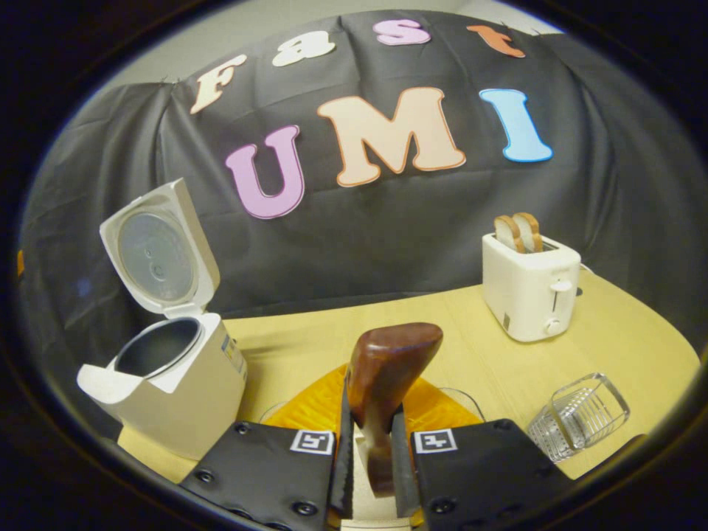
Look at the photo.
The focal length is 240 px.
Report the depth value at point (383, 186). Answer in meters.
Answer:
I'd say 0.61 meters.
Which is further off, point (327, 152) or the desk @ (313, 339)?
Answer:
Point (327, 152) sits farther back.
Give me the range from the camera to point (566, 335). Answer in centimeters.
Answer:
About 29 centimeters.
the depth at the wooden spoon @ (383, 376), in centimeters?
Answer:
Depth: 7 centimeters.
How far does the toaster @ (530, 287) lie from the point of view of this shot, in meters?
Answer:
Estimated at 0.28 meters.
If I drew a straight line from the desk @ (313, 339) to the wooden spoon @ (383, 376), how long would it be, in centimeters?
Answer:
Looks like 46 centimeters.
